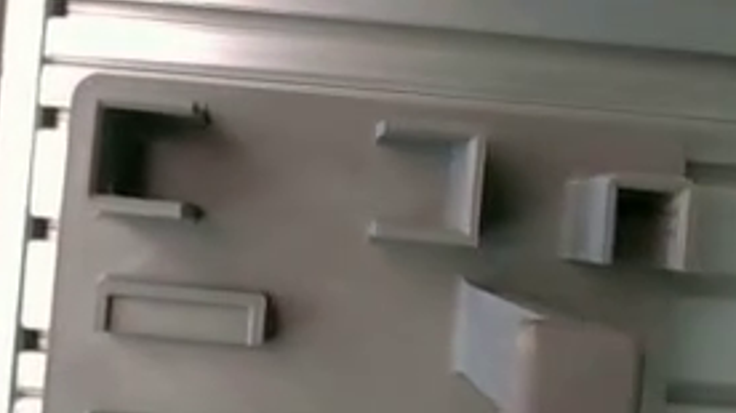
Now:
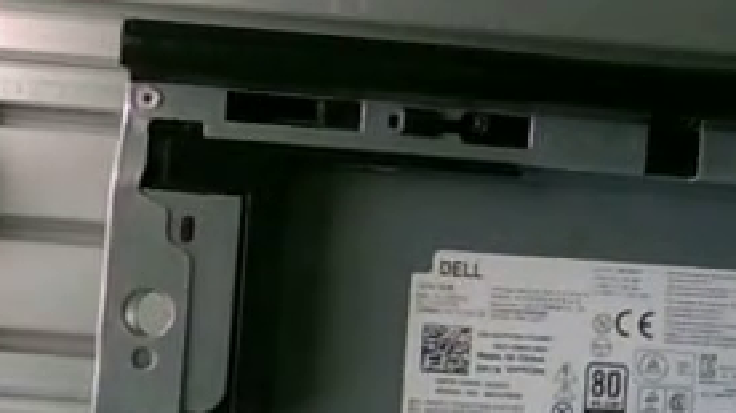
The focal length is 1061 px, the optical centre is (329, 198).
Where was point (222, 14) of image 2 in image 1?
out of view
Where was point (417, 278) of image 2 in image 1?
out of view
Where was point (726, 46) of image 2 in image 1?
out of view
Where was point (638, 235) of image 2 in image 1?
out of view
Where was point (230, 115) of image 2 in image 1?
out of view
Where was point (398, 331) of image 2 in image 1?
out of view
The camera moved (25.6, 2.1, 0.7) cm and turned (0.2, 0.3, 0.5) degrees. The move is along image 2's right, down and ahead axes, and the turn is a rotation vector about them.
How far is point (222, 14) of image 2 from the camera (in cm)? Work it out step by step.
Match in image 1: out of view, so can't triangulate
Depth by eye ≈ 37.8 cm
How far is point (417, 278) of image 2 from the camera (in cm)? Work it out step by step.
Match in image 1: out of view, so can't triangulate
Depth by eye ≈ 21.9 cm
